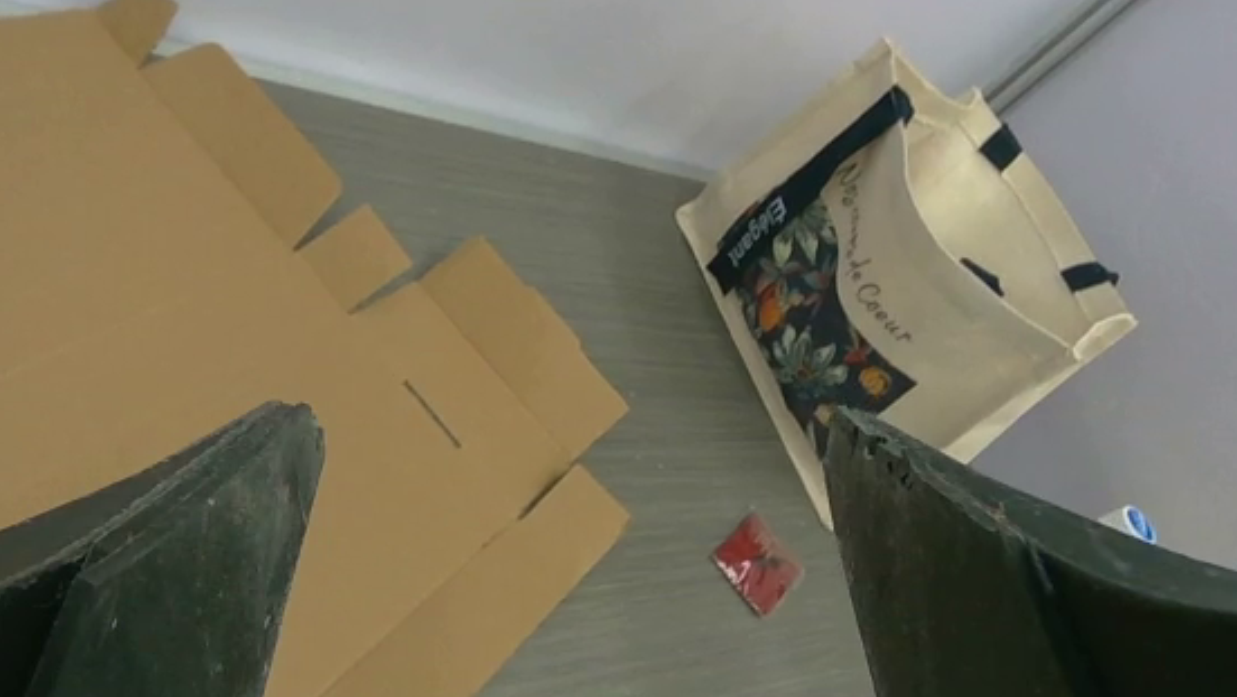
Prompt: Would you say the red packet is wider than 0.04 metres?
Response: Yes.

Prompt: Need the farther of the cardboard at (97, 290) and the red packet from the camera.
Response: The red packet.

